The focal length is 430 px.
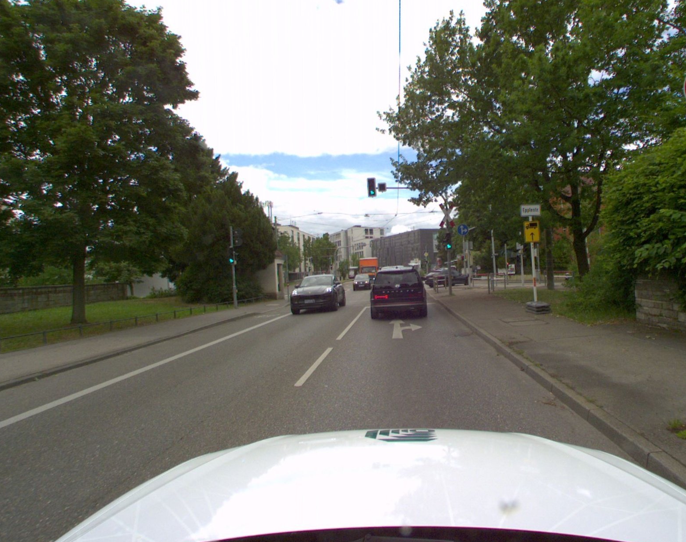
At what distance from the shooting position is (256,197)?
29447mm

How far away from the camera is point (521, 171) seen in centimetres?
1467

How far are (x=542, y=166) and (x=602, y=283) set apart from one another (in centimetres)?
754

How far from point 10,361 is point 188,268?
57.7 ft

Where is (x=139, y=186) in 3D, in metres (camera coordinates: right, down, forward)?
(-7.02, -2.96, 16.00)

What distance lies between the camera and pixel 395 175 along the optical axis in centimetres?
1727

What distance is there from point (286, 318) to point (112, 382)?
30.3 ft

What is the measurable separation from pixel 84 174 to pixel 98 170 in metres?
0.82

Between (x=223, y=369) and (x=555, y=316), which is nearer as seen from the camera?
(x=223, y=369)

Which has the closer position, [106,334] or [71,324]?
[106,334]

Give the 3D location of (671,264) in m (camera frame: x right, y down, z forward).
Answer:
(5.17, -0.10, 6.13)

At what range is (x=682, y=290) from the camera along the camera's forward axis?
23.0 ft

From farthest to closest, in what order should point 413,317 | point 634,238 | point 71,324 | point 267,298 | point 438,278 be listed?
point 267,298, point 438,278, point 71,324, point 413,317, point 634,238

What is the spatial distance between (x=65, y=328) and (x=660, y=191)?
58.9ft

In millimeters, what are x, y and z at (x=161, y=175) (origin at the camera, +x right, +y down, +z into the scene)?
(-5690, -3025, 14484)

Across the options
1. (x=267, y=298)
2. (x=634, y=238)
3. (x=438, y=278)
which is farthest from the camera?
(x=267, y=298)

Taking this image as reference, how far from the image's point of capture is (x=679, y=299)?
7.00 metres

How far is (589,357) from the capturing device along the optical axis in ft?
19.4

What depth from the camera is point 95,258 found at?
16.7 m

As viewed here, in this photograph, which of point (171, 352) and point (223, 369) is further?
point (171, 352)

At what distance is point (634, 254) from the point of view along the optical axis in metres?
7.35

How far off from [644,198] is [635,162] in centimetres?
152

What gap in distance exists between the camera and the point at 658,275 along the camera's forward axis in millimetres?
7753
